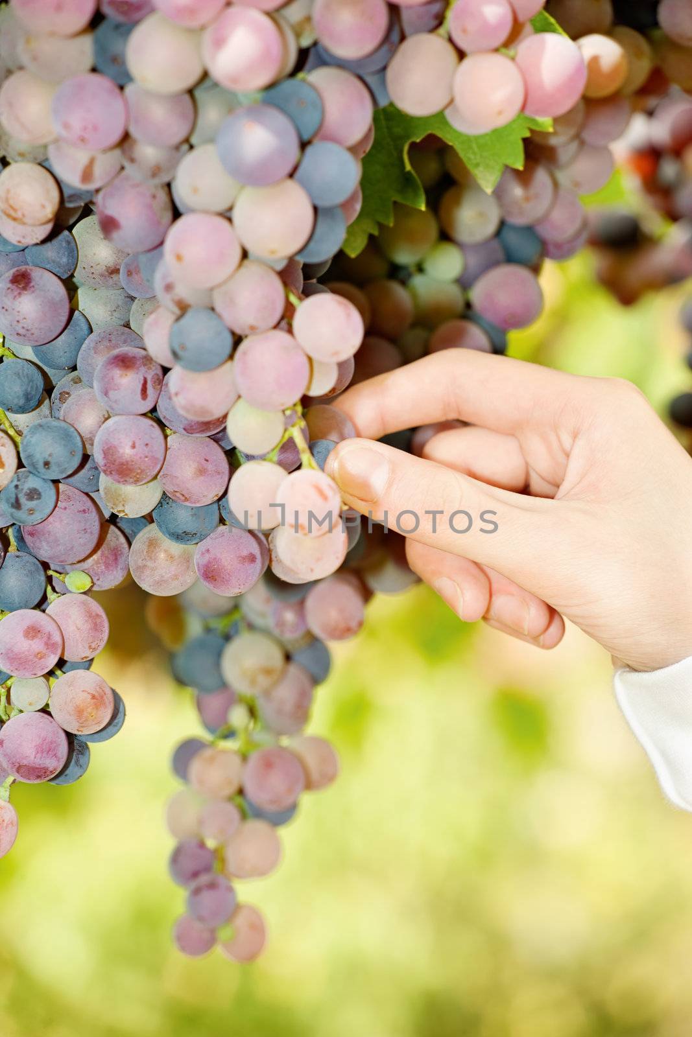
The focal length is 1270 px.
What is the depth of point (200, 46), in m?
0.235
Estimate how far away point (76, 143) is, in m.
0.240
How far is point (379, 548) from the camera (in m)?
0.372
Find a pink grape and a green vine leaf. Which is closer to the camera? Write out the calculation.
Pink grape: pixel (551, 74), depth ≈ 25.6 cm
Green vine leaf: pixel (406, 181), depth ≈ 30.1 cm
Comparison: 25.6 < 30.1
Closer: pink grape
